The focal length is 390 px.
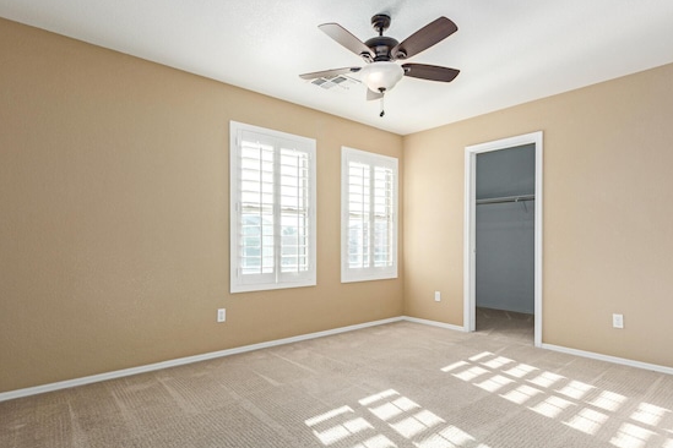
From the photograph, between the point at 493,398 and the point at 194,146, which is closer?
the point at 493,398

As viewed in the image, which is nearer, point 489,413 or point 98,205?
point 489,413

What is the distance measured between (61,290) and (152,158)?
1306 mm

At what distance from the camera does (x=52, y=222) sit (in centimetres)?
307

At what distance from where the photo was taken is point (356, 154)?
5.14 meters

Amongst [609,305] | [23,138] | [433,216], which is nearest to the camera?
[23,138]

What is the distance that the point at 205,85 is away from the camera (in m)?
3.90

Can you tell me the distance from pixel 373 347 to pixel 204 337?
175cm

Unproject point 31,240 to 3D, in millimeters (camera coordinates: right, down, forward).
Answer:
(-2276, 129, 2986)

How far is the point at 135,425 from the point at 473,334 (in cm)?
371

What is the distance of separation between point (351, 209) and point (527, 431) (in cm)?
330

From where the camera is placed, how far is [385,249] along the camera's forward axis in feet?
18.0

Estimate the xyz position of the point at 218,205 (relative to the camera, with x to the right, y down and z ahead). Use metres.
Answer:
(-1.17, -0.18, 3.92)

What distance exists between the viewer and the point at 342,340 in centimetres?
444

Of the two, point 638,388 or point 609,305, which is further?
point 609,305

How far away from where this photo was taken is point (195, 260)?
12.4ft

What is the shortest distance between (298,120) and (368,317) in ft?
8.86

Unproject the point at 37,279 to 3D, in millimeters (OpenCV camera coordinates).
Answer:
(-2247, 425, 2995)

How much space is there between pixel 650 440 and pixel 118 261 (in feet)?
13.0

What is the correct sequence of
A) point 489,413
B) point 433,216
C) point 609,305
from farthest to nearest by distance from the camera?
point 433,216 → point 609,305 → point 489,413

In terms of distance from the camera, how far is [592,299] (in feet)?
12.4

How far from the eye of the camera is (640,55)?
3244mm

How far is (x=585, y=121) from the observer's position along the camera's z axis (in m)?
3.90
